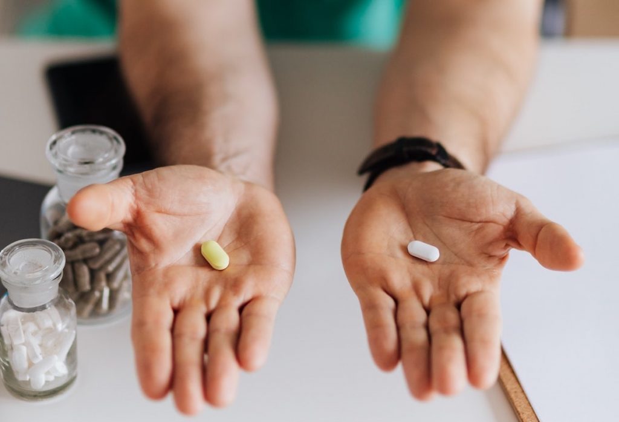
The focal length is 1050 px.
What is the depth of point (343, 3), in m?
0.99
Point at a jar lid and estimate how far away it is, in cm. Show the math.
Position in the image: (85, 151)
Edges: (45, 151), (124, 150)
Span in the image = sqrt((124 - 45)^2 + (151 - 150)^2) = 79 px
Physical span ≈ 4.9 cm
Distance from the camera = focal length * physical span / span in the image = 1050 * 4.9 / 79 = 65.1 cm
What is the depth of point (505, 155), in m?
0.82
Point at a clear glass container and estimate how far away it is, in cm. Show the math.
Position in the image: (81, 244)
Edges: (76, 126), (100, 323)
Span in the image = sqrt((100 - 76)^2 + (323 - 126)^2) = 198 px
Physical span ≈ 12.3 cm
Distance from the camera = focal length * physical span / span in the image = 1050 * 12.3 / 198 = 65.2 cm
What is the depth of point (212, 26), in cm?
87.1
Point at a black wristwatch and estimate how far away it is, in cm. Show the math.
Position in the image: (405, 156)
Edges: (361, 164), (446, 150)
Span in the image = sqrt((446 - 361)^2 + (164 - 150)^2) = 86 px
Physical span ≈ 6.1 cm
Distance from the camera = focal length * physical span / span in the image = 1050 * 6.1 / 86 = 74.5 cm
